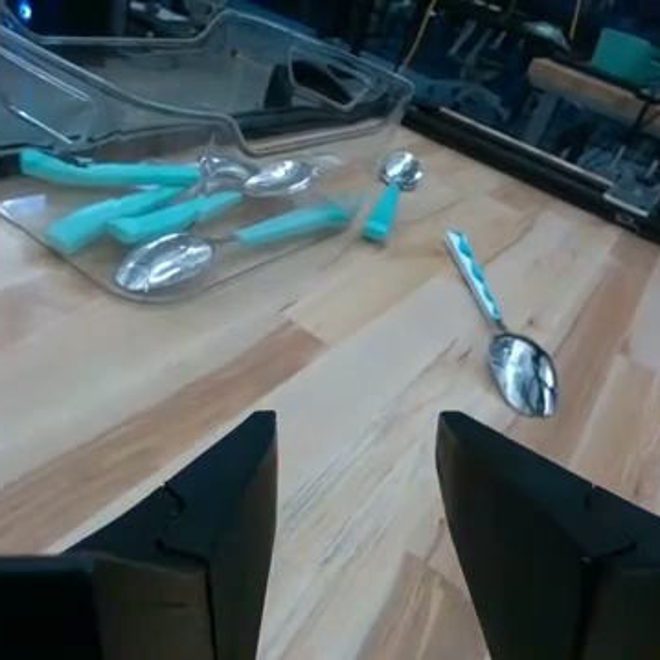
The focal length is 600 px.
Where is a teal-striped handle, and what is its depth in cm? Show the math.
Position in the image: (43, 166)
Edge pixels: (21, 164), (197, 182)
Apparent size = √((197 - 21)² + (182 - 164)²) = 177 px
Real size ≈ 10.8 cm
Depth = focal length × real size / apparent size = 600 × 10.8 / 177 = 36.6 cm
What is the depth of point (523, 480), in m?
0.076
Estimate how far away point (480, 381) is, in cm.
33.6
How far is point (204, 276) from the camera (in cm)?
34.4
